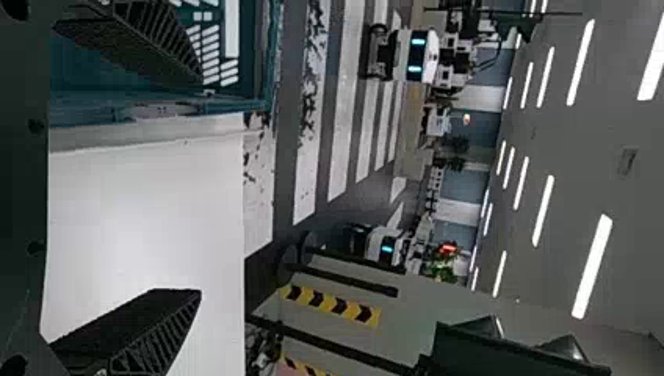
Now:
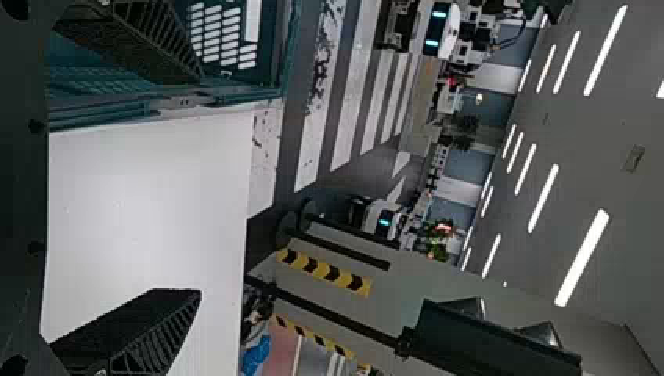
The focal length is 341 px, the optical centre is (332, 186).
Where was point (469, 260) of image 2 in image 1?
[477, 280]
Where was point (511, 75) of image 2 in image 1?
[494, 95]
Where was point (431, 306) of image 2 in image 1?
[444, 329]
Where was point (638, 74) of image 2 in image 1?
[615, 80]
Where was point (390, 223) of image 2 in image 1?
[393, 249]
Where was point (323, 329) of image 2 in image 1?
[335, 367]
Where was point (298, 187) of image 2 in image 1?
[296, 220]
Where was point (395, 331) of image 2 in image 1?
[410, 360]
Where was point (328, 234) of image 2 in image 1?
[331, 265]
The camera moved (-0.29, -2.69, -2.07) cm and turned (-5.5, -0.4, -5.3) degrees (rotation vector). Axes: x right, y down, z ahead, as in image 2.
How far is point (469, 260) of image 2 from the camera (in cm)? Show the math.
In image 1: (477, 280)
Lens distortion: small
Without the rotation = (477, 280) rotated by (5.5, 0.4, 5.3) degrees = (469, 259)
Shift in y = 259 - 260 = -1 px, too small to triangulate
Depth ≈ 1150.2 cm
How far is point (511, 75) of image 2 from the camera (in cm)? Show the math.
In image 1: (494, 95)
Lens distortion: small
Without the rotation = (494, 95) rotated by (5.5, 0.4, 5.3) degrees = (511, 75)
Shift in x = 511 - 511 = 0 px, too small to triangulate
Depth ≈ 1343.1 cm
